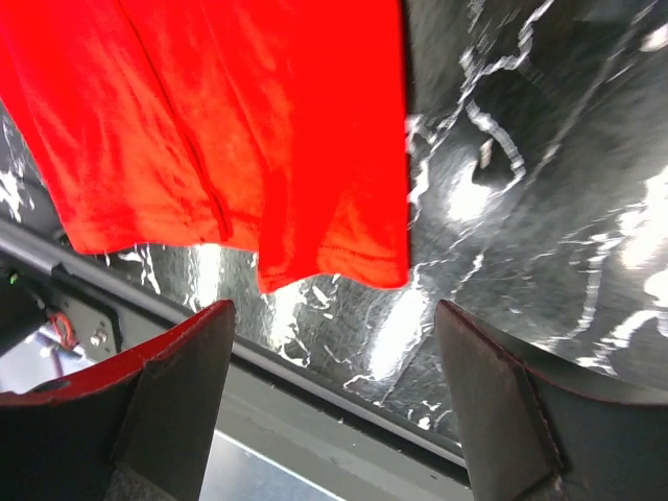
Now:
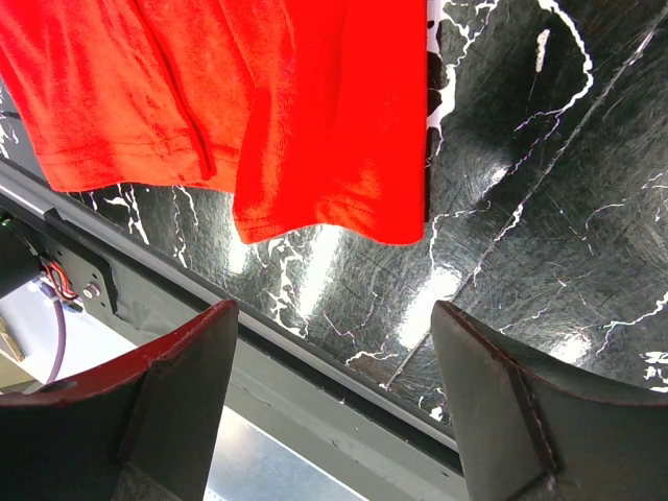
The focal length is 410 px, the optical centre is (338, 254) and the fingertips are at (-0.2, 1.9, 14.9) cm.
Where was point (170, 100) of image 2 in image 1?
[195, 179]
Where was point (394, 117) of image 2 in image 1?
[382, 195]
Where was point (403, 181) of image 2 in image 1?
[391, 240]
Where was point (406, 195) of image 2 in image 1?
[394, 251]
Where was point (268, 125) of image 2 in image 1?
[284, 201]
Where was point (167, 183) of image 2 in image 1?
[188, 243]
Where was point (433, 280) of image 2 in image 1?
[416, 313]
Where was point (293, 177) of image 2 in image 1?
[306, 241]
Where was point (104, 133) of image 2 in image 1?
[131, 203]
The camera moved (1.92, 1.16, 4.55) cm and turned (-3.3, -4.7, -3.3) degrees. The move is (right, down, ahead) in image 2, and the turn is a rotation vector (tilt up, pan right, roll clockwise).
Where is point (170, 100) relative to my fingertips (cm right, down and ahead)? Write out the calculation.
Same point in image 1: (195, 179)
Lens distortion: small
Corrected for the turn = (195, 179) rotated by (3.3, 4.7, 3.3) degrees = (235, 149)
Shift in x = 235 - 170 = 65 px
Pixels from centre = 235 - 338 = -103 px
Depth = (focal length * move right - pixels from centre * move ahead) / shift = (410 * 1.92 - (-103) * 4.55) / 65 = (787.2 - (-468.65)) / 65 = 1255.85 / 65 = 19.3 cm
Right of the camera = (x - centre x) * depth / focal length = (170 - 338) * 19.3 / 410 = -7.9 cm
Down from the camera = (y - centre y) * depth / focal length = (100 - 254) * 19.3 / 410 = -7.2 cm
Offset = (right, down, depth) - fingertips = (-7.9, -7.2, 19.3) - (-0.2, 1.9, 14.9) = (-7.7, -9.1, 4.4) cm
Would the fingertips close on that exact spot? no
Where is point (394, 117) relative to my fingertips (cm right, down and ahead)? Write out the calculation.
Same point in image 1: (382, 195)
Lens distortion: small
Corrected for the turn = (382, 195) rotated by (3.3, 4.7, 3.3) degrees = (421, 173)
Shift in y = 173 - 117 = 56 px
Pixels from centre = 173 - 254 = -81 px
Depth = (focal length * move down - pixels from centre * move ahead) / shift = (410 * 1.16 - (-81) * 4.55) / 56 = (475.6 - (-368.55)) / 56 = 844.15 / 56 = 15.1 cm
Right of the camera = (x - centre x) * depth / focal length = (394 - 338) * 15.1 / 410 = 2.1 cm
Down from the camera = (y - centre y) * depth / focal length = (117 - 254) * 15.1 / 410 = -5.0 cm
Offset = (right, down, depth) - fingertips = (2.1, -5.0, 15.1) - (-0.2, 1.9, 14.9) = (2.3, -6.9, 0.2) cm
Would the fingertips close on that exact spot? no
